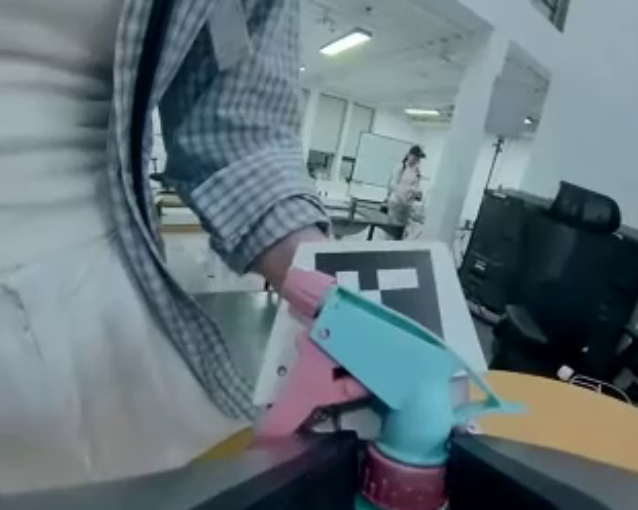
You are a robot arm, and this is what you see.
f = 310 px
Camera-to-surface at [219, 422] range (m)?
approx. 0.25 m
How much distance separates the camera from the surface at [260, 393] (m)?
approx. 0.12 m
is the surface at [328, 17] closer than 4.1 m to the camera
Answer yes or no.
yes
From this vantage point, how far off is the surface at [536, 157] (m)?
approx. 2.15 m
Does the camera see the surface at [182, 132] at a greater distance than the surface at [437, 202]? Answer yes or no.
no
